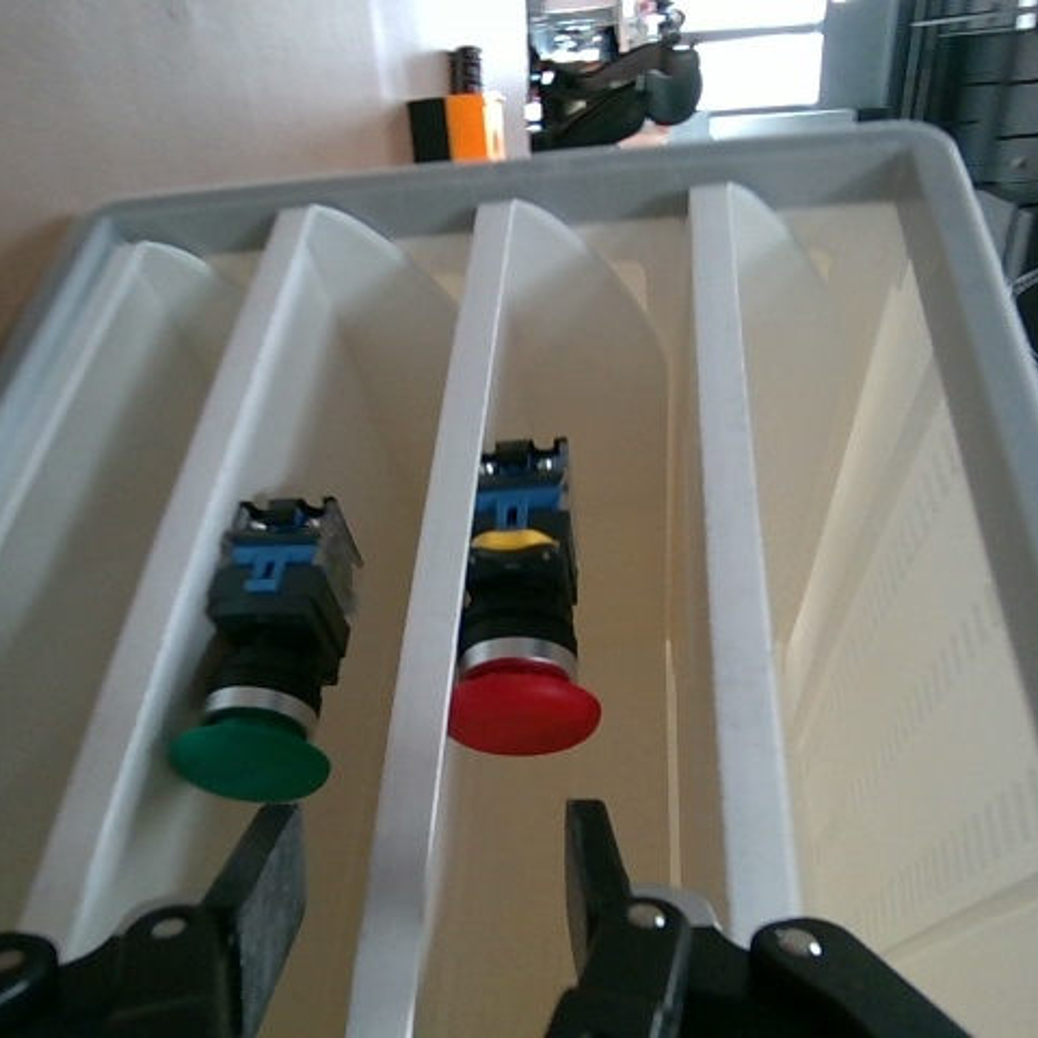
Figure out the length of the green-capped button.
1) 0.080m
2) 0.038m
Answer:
2
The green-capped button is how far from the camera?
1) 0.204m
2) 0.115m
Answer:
1
